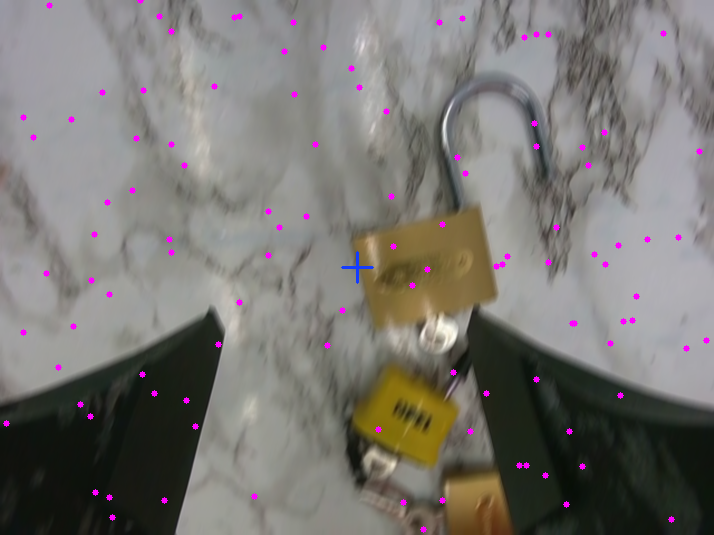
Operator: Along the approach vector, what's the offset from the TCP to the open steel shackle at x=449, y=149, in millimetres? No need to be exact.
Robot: 108
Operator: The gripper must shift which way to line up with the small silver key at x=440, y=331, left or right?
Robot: right
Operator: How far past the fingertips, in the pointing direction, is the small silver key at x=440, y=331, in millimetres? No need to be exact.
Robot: 45
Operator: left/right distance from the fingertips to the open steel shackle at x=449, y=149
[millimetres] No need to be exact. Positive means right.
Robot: +52
